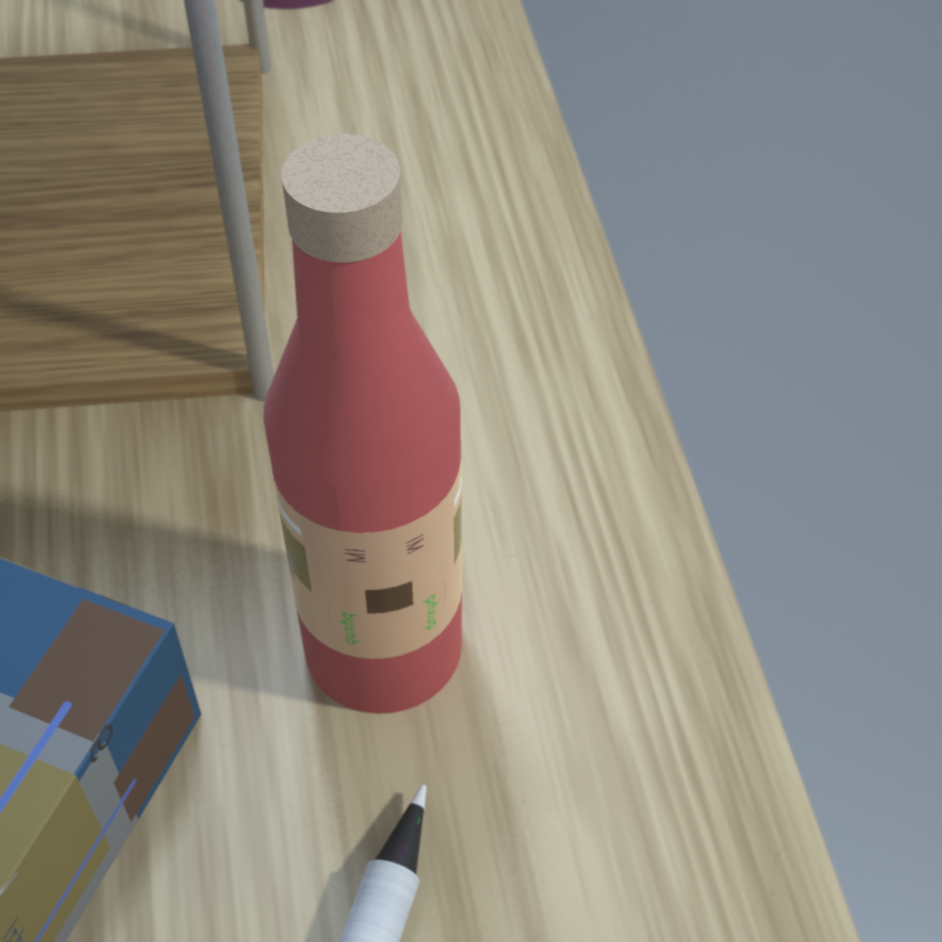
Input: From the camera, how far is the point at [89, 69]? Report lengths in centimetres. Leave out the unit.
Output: 73.9
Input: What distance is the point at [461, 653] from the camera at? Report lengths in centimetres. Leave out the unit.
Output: 54.8
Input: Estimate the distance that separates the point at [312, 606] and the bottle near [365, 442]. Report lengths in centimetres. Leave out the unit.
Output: 9.4
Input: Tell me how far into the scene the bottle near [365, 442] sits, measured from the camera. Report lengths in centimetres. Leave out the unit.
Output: 41.4
